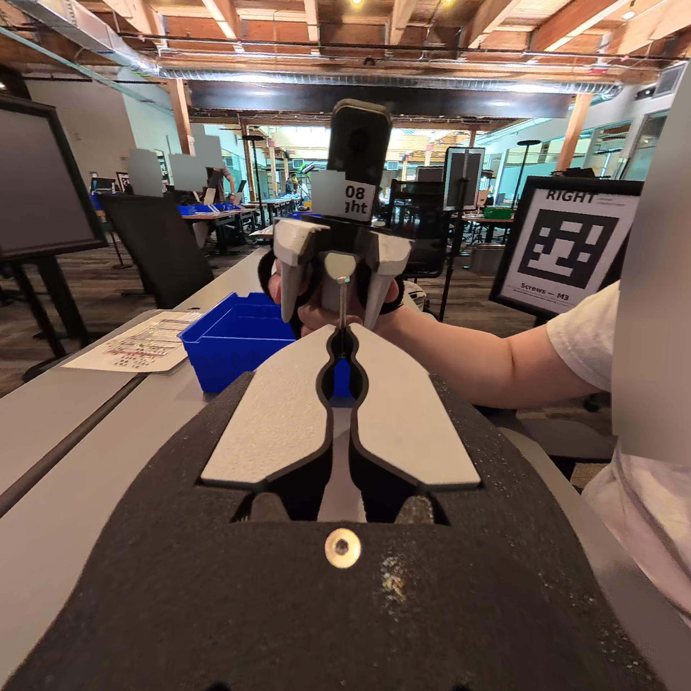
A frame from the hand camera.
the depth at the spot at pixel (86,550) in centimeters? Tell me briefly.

Maybe 25.0 centimeters.

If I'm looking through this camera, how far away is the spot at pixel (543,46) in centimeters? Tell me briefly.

445.7 centimeters or so.

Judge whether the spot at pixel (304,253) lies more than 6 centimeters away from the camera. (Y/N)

Y

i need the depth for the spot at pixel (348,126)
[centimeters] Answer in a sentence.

It's about 20.8 centimeters away.

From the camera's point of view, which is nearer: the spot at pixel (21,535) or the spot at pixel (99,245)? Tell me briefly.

Closer: the spot at pixel (21,535)

